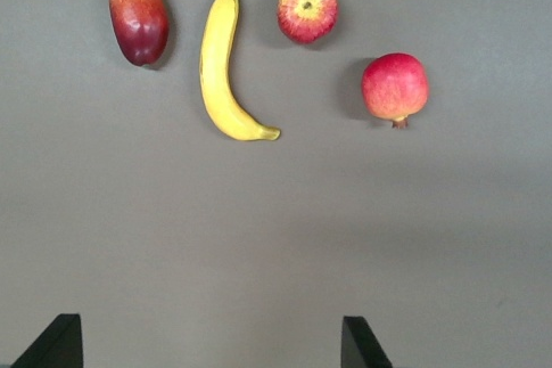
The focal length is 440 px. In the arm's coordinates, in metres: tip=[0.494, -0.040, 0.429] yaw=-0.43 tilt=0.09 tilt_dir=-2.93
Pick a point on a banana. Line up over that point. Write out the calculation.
Banana: at (229, 116)
Going straight down, the gripper lands at: (255, 172)
Error right in the image ≈ -0.029 m
Error up in the image ≈ 0.076 m
Image right, in the arm's axes = (cos(yaw), sin(yaw)) = (cos(-0.43), sin(-0.43)) = (0.909, -0.417)
Image up, in the arm's axes = (-sin(yaw), cos(yaw)) = (0.417, 0.909)
Move = error right × image right + error up × image up = -0.029 × (0.909, -0.417) + 0.076 × (0.417, 0.909) = (0.005, 0.081) m
Goal = tip + move = (0.494, -0.040) + (0.005, 0.081) = (0.499, 0.041) m
Distance to move = √(0.005² + 0.081²) = 0.081 m
Already lined up (within 0.02 m)? 0.081 ≥ 0.02, so no
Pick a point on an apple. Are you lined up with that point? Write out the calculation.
Apple: at (307, 13)
Going straight down, the gripper lands at: (255, 172)
Error right in the image ≈ 0.065 m
Error up in the image ≈ 0.190 m
Image right, in the arm's axes = (cos(yaw), sin(yaw)) = (cos(-0.43), sin(-0.43)) = (0.909, -0.417)
Image up, in the arm's axes = (-sin(yaw), cos(yaw)) = (0.417, 0.909)
Move = error right × image right + error up × image up = 0.065 × (0.909, -0.417) + 0.190 × (0.417, 0.909) = (0.138, 0.146) m
Goal = tip + move = (0.494, -0.040) + (0.138, 0.146) = (0.632, 0.106) m
Distance to move = √(0.138² + 0.146²) = 0.201 m
Lined up (within 0.02 m)? 0.201 ≥ 0.02, so no
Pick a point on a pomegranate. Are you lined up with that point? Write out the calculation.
Pomegranate: at (393, 81)
Going straight down, the gripper lands at: (255, 172)
Error right in the image ≈ 0.160 m
Error up in the image ≈ 0.112 m
Image right, in the arm's axes = (cos(yaw), sin(yaw)) = (cos(-0.43), sin(-0.43)) = (0.909, -0.417)
Image up, in the arm's axes = (-sin(yaw), cos(yaw)) = (0.417, 0.909)
Move = error right × image right + error up × image up = 0.160 × (0.909, -0.417) + 0.112 × (0.417, 0.909) = (0.192, 0.035) m
Goal = tip + move = (0.494, -0.040) + (0.192, 0.035) = (0.686, -0.005) m
Distance to move = √(0.192² + 0.035²) = 0.195 m
Lined up (within 0.02 m)? 0.195 ≥ 0.02, so no
